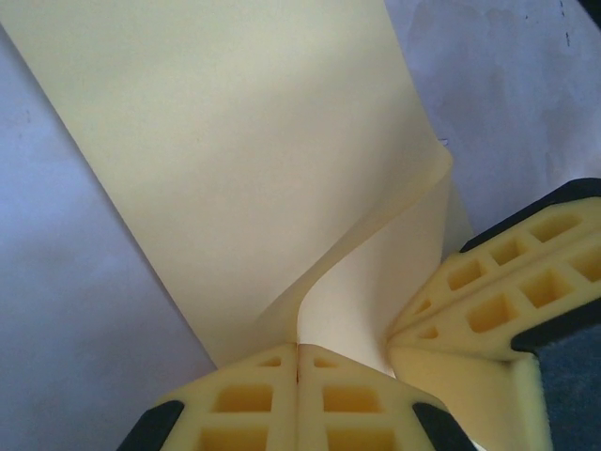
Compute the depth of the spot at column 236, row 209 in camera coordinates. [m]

0.091m.

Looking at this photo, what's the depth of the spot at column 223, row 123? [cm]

9.0cm.

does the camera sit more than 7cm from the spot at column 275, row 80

Yes.

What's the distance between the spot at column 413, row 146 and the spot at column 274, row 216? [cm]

5.6cm.

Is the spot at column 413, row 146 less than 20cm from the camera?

Yes.

